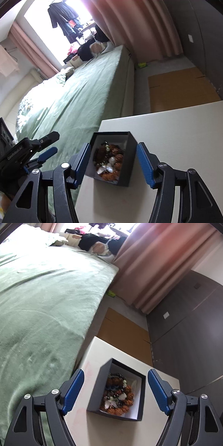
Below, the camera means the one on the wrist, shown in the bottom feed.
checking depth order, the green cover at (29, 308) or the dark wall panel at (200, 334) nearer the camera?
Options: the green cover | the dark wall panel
the green cover

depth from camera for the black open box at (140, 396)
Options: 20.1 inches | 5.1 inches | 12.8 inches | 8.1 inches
8.1 inches

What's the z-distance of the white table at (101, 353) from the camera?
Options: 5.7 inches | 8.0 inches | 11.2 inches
11.2 inches

